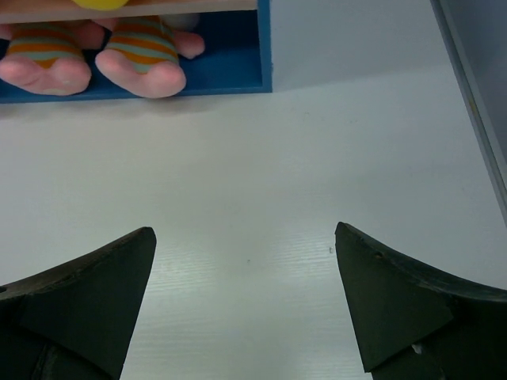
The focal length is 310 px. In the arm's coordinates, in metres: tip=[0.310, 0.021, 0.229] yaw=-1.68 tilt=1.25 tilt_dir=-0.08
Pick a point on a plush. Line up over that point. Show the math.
Plush: at (43, 62)
Where the gripper would land: (266, 279)
Gap right in the image ≈ -0.248 m
Gap up in the image ≈ 0.236 m
Image right, in the arm's axes = (cos(yaw), sin(yaw)) = (cos(-1.68), sin(-1.68)) = (-0.109, -0.994)
Image up, in the arm's axes = (-sin(yaw), cos(yaw)) = (0.994, -0.109)
Move = gap right × image right + gap up × image up = -0.248 × (-0.109, -0.994) + 0.236 × (0.994, -0.109) = (0.262, 0.221) m
New position = tip + move = (0.310, 0.021) + (0.262, 0.221) = (0.572, 0.242) m
Length of the move = √(0.262² + 0.221²) = 0.343 m
Lined up before the move (within 0.02 m)? 0.343 ≥ 0.02, so no
